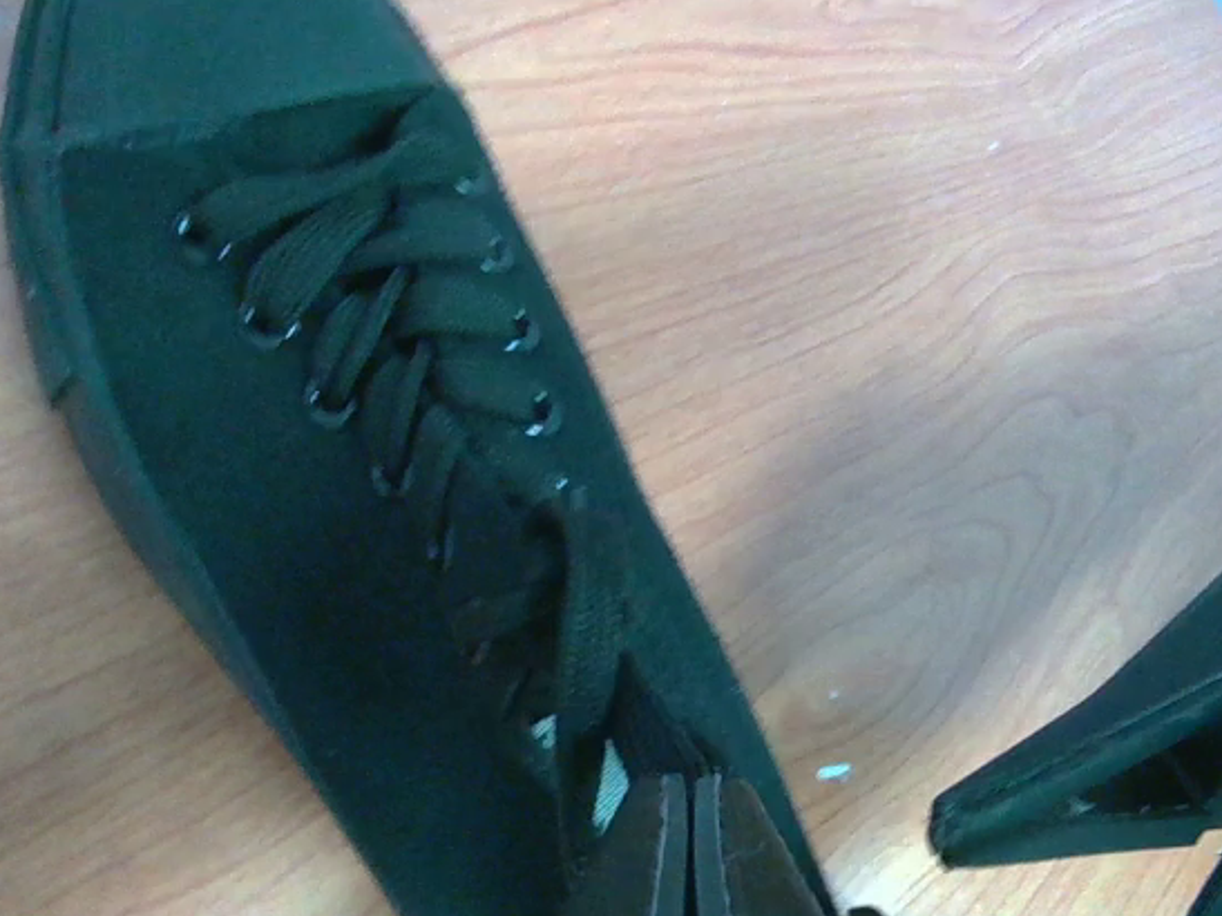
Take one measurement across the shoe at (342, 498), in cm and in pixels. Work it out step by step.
Physical size ≈ 8.0 cm
Opposite edges: (162, 584), (590, 381)
Size in pixels = √((590 - 162)² + (584 - 381)²) = 474 px
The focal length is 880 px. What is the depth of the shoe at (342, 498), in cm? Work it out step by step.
Depth = focal length × physical size / size in pixels = 880 × 8.0 / 474 = 14.9 cm
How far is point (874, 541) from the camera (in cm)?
24.7
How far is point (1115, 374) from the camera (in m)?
0.33
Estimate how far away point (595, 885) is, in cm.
6.8
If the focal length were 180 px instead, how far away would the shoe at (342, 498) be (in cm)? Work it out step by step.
Depth = focal length × physical size / size in pixels = 180 × 8.0 / 474 = 3.0 cm
